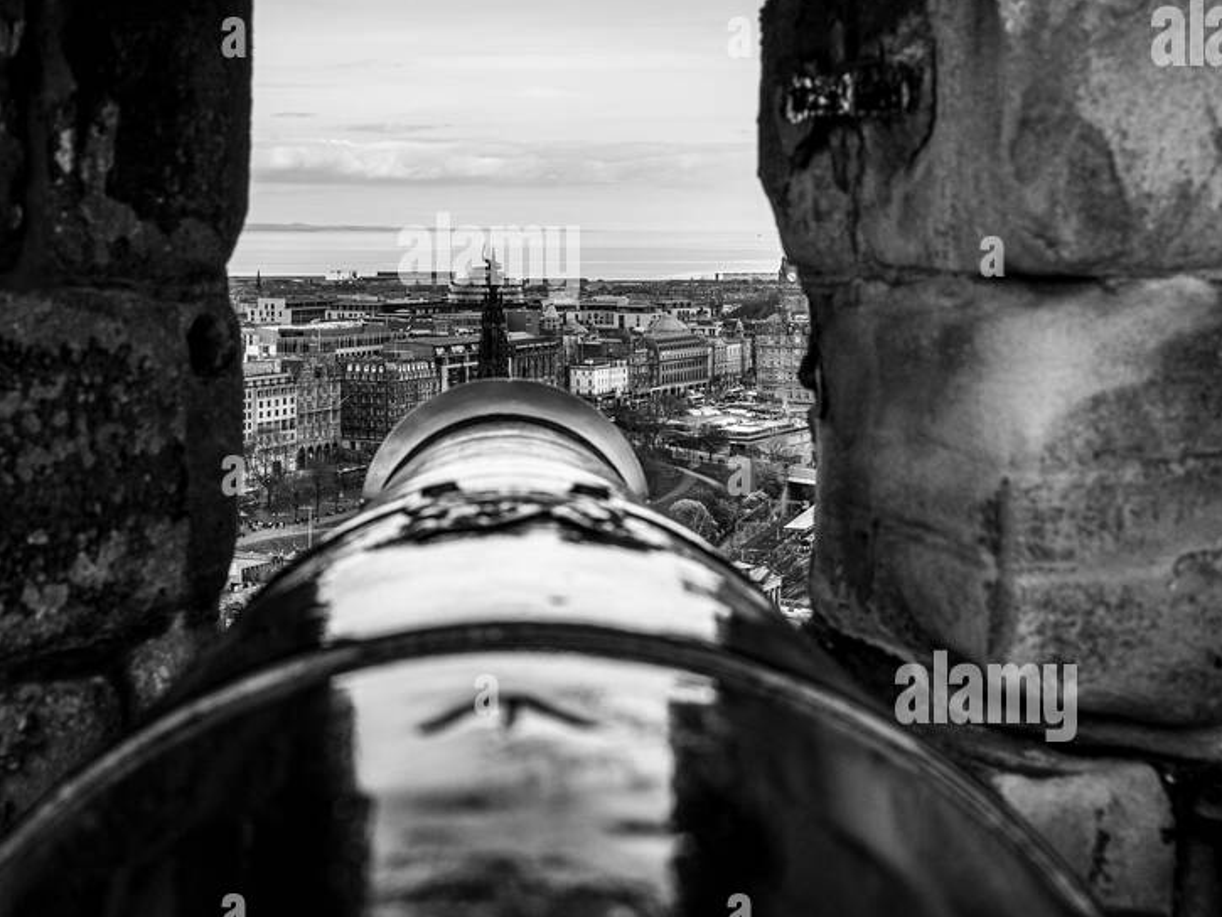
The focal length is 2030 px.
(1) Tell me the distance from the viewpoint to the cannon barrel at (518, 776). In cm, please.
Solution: Roughly 78.0cm.
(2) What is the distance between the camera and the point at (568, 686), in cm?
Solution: It's roughly 83.4cm from the lens.
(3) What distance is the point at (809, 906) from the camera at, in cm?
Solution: The depth is 74.1cm.
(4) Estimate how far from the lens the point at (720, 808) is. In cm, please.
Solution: About 77.7cm.
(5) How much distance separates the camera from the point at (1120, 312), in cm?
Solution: Roughly 139.7cm from the viewpoint.
